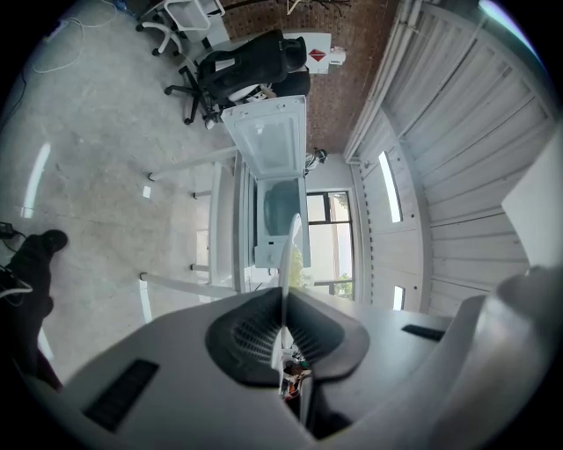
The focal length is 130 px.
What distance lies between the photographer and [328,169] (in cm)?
299.6

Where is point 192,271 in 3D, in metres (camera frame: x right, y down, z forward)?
(-0.756, 0.395, 0.965)

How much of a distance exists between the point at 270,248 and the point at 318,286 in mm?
3032

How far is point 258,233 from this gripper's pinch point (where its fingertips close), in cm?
45.3

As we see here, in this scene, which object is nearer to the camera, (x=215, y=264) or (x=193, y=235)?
(x=215, y=264)

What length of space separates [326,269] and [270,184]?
2.97 m

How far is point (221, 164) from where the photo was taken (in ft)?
1.91

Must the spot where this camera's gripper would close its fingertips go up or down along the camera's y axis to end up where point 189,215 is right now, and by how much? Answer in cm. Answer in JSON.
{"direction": "up", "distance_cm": 12.8}

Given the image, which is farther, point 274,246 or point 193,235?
point 193,235

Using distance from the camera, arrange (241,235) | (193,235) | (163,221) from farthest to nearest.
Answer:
(193,235) → (163,221) → (241,235)

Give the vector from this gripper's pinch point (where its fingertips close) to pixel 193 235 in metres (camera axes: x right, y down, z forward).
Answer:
(-0.767, 0.045, 0.903)

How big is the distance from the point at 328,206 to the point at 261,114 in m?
3.10

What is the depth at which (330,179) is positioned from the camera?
297.0 centimetres

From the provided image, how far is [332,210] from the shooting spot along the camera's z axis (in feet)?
10.19

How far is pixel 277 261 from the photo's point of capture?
50.2 cm

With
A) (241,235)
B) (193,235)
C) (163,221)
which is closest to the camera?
(241,235)

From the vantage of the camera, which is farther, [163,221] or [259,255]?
[163,221]

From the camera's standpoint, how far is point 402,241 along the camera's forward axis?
166.6 centimetres

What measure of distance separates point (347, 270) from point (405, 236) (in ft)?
5.41

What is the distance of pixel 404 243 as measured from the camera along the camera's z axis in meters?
1.63

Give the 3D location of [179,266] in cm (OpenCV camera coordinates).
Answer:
(-78.6, 32.7, 85.3)

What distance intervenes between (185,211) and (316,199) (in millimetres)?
2838

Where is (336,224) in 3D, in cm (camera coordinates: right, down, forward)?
(132.1, 0.0, 306.7)

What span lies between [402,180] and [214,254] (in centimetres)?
244.9

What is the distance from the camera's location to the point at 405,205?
5.110 ft

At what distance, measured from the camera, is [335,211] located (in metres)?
3.09
